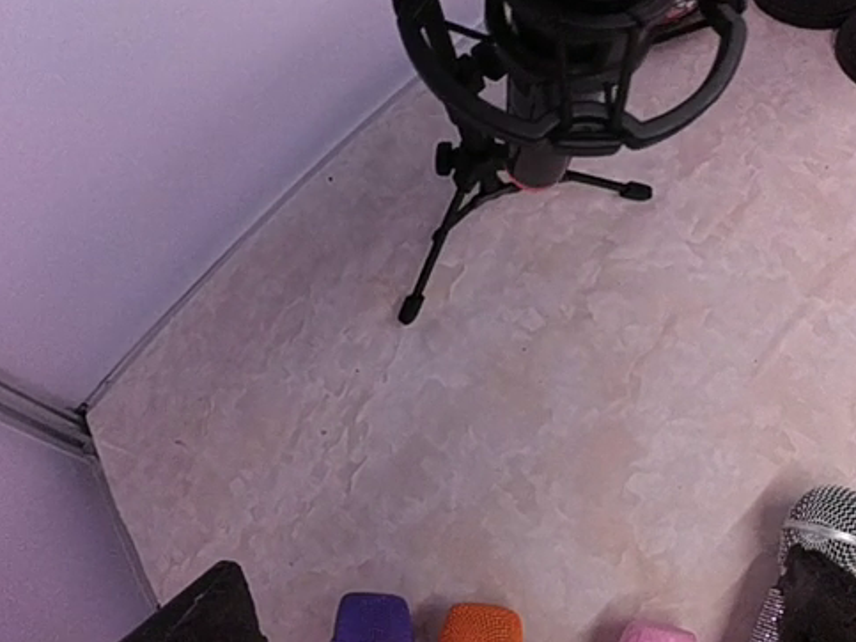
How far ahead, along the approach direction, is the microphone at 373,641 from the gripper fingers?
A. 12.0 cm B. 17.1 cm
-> A. 12.0 cm
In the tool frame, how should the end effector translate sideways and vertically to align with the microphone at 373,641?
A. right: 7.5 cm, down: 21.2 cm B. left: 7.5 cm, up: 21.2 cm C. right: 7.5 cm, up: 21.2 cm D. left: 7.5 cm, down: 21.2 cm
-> D. left: 7.5 cm, down: 21.2 cm
